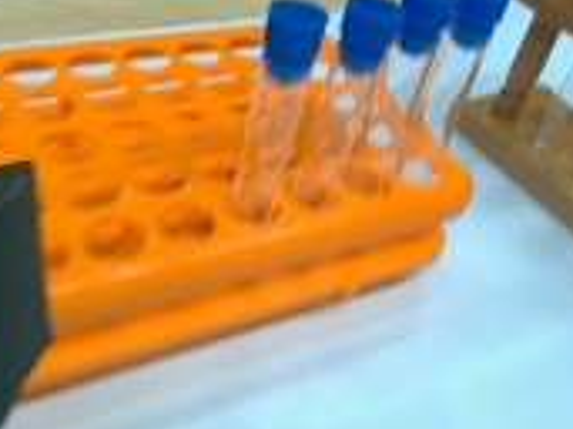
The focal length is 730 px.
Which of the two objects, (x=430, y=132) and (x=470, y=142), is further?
(x=470, y=142)

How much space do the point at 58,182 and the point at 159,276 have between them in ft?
0.152

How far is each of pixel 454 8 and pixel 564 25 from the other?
0.416 feet

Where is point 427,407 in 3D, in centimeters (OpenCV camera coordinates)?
(4.7, 6.4, 24.7)

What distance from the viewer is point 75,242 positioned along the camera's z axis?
8.08 inches

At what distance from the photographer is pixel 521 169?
0.348 meters

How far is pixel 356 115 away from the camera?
0.218 metres

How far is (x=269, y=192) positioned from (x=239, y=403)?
0.068 metres

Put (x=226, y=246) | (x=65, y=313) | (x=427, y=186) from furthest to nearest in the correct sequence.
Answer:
1. (x=427, y=186)
2. (x=226, y=246)
3. (x=65, y=313)

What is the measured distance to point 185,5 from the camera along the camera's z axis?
1.528 ft

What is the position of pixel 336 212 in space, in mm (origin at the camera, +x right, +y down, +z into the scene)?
(16, -1, 237)

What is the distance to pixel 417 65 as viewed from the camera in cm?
21.9

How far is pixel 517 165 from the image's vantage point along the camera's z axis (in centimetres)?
34.9

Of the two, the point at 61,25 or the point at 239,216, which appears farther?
the point at 61,25

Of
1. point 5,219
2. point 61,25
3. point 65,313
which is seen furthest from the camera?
point 61,25

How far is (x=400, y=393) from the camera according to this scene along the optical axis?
24.8cm

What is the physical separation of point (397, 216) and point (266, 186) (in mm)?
50

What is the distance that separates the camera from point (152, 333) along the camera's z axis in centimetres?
22.3

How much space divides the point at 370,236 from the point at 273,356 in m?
0.053

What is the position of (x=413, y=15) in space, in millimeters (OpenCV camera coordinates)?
(37, -58, 207)

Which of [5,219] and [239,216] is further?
[239,216]

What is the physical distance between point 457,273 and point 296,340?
8.0 cm

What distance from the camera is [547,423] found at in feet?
0.822
